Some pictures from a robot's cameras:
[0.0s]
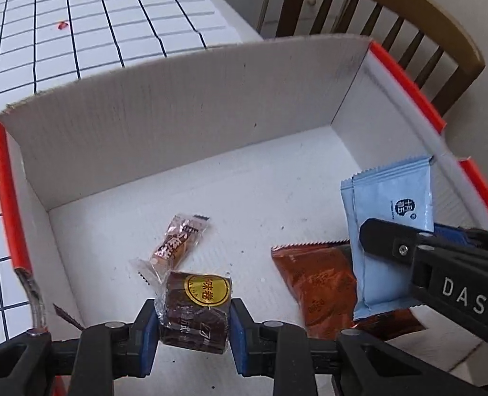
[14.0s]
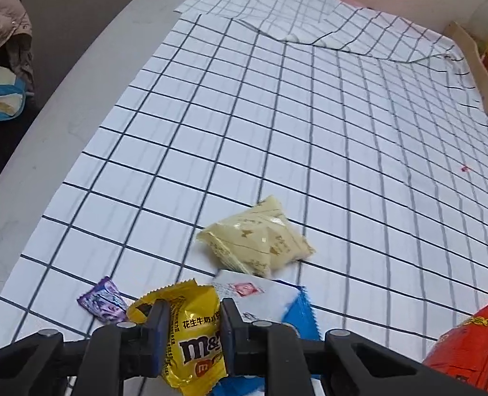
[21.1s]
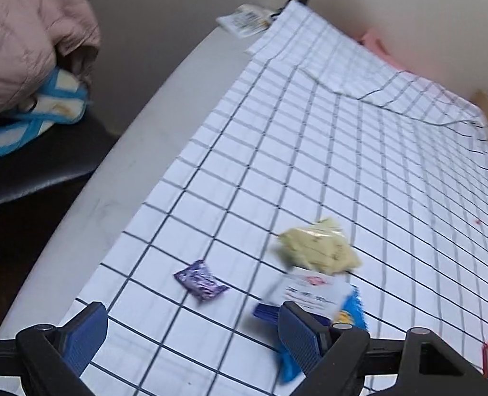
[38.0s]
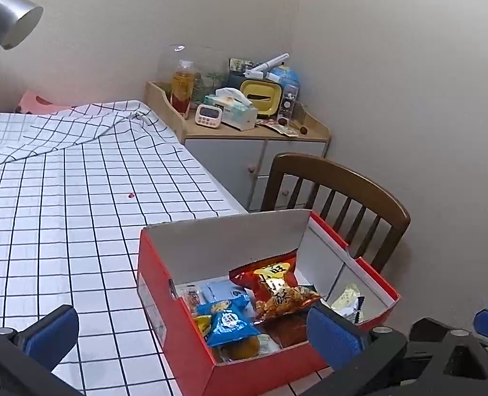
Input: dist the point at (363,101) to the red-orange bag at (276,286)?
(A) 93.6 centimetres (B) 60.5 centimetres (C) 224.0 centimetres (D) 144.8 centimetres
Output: A
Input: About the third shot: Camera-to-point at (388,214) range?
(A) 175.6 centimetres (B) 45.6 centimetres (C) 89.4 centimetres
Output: B
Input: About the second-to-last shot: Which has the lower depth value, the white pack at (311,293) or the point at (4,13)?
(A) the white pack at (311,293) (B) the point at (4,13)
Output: A
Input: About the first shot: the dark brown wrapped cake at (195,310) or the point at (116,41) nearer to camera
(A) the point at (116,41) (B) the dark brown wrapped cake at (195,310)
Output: B
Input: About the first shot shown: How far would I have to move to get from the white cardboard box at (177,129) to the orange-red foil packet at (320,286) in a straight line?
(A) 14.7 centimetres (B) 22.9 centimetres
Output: A
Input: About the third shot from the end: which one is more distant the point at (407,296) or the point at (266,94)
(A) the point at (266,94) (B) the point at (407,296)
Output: A
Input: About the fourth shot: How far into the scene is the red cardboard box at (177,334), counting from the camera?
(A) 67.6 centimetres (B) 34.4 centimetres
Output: B
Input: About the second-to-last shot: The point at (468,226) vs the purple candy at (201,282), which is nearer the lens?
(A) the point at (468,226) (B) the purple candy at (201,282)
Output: B
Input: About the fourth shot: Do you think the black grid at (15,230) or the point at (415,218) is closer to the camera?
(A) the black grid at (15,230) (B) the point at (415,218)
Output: A
